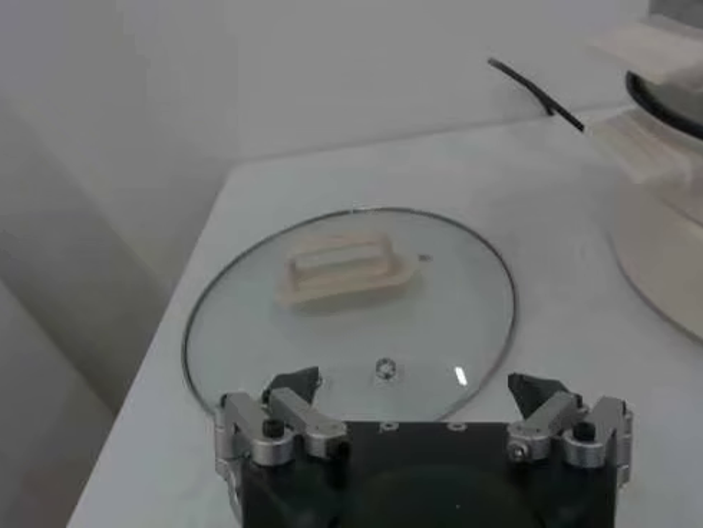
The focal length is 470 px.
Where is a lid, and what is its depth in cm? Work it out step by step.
Position in the image: (369, 296)
Opposite edges: (191, 314), (515, 314)
Span in the image = 515 - 191 = 324 px
Actual span ≈ 27.9 cm
Depth = focal length * actual span / span in the image = 470 * 27.9 / 324 = 40.5 cm
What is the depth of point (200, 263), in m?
0.486
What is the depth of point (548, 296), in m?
0.383
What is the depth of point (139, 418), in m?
0.346
